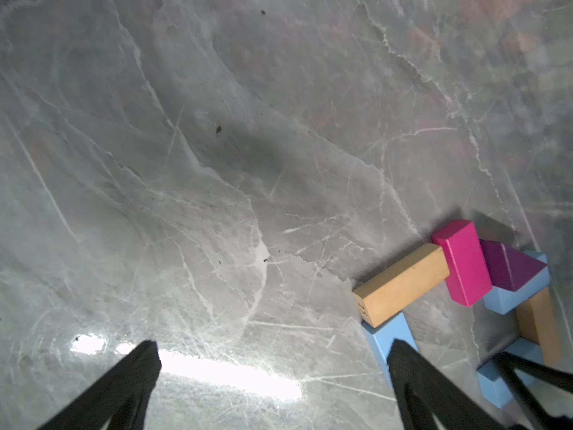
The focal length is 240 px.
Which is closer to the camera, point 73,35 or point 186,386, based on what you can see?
point 73,35

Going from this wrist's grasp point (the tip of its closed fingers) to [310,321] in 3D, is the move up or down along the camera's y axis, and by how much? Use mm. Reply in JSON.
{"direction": "down", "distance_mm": 22}

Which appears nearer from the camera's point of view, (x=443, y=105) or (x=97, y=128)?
(x=97, y=128)

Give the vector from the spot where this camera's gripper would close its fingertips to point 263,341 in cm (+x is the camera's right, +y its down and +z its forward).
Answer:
(-1.4, 3.1, 7.1)

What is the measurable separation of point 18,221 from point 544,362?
0.414 m

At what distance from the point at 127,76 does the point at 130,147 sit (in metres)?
0.037

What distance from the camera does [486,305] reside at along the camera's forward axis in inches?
8.76

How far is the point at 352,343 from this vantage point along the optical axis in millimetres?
187

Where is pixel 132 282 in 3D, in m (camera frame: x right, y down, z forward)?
(-0.092, 0.038, 0.141)

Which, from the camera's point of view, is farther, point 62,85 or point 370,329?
point 370,329

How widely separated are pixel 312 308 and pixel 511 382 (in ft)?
0.566

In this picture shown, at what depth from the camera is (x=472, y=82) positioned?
20.4cm

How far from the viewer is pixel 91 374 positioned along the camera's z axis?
138 mm

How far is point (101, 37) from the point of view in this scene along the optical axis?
12.9cm

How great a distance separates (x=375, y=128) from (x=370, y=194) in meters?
0.046

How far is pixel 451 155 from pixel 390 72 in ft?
0.271

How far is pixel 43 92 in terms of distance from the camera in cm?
12.3

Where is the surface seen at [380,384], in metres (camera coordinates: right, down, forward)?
(0.076, 0.129, 0.197)

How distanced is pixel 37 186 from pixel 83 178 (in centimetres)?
2.1

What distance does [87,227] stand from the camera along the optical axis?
0.435ft

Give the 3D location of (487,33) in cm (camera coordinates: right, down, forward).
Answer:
(16.7, -14.1, 20.5)

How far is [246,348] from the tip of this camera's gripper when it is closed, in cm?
8.0

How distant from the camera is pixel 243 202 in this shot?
156mm

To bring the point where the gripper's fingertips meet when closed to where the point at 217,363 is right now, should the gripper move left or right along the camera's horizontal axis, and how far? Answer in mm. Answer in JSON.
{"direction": "left", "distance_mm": 43}

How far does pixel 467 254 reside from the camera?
7.67 inches
